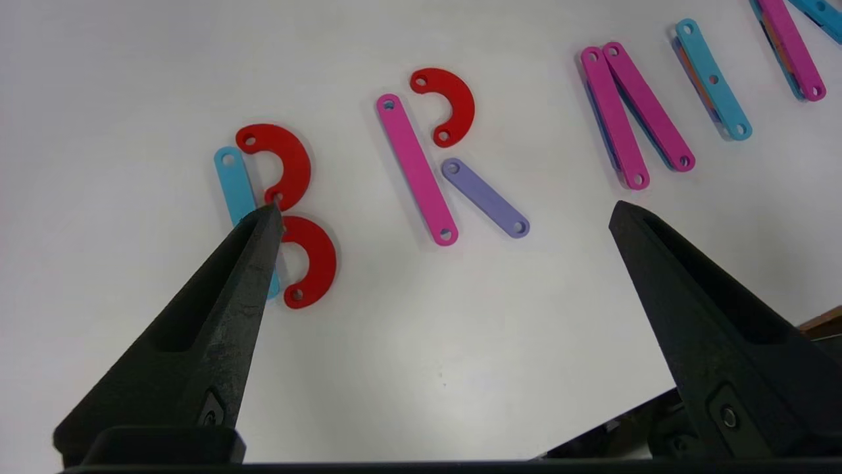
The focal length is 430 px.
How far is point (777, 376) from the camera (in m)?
0.070
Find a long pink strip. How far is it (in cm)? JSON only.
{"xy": [600, 81], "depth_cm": 36.1}
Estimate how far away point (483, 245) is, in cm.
34.3
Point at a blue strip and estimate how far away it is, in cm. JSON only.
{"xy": [232, 173], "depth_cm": 32.3}
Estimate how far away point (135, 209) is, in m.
0.325
